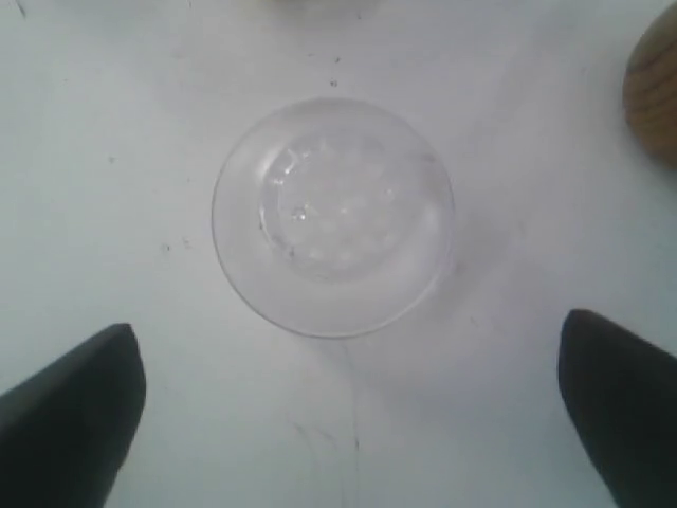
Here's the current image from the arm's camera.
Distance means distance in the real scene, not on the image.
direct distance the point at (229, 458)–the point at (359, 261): 90 mm
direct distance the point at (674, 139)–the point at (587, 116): 41 mm
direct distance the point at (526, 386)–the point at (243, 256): 122 mm
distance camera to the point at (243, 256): 205 mm
